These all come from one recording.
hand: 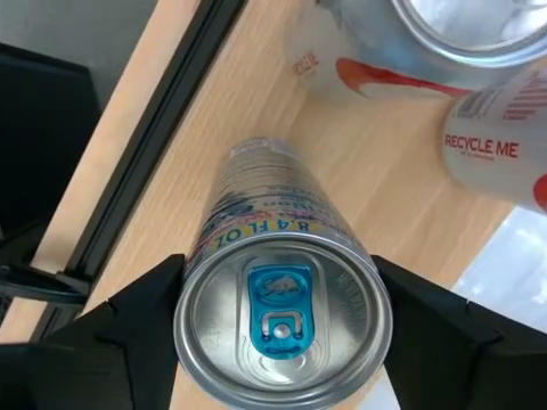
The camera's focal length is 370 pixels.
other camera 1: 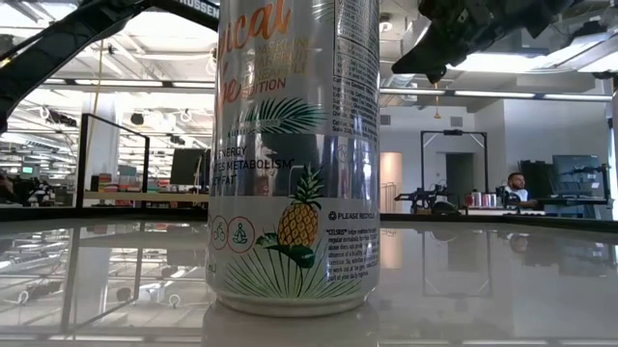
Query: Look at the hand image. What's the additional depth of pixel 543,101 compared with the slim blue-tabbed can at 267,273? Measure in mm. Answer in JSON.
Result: {"result_mm": 64}
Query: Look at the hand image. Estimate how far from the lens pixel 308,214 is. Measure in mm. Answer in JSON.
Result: {"result_mm": 91}
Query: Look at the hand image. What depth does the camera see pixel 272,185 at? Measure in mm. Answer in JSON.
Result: {"result_mm": 110}
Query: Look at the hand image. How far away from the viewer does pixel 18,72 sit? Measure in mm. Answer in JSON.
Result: {"result_mm": 582}
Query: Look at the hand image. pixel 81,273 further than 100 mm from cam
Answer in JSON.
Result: {"result": true}
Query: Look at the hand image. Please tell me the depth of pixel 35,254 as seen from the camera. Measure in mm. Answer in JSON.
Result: {"result_mm": 246}
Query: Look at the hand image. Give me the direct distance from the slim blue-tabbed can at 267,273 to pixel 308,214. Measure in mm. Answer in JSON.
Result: {"result_mm": 18}
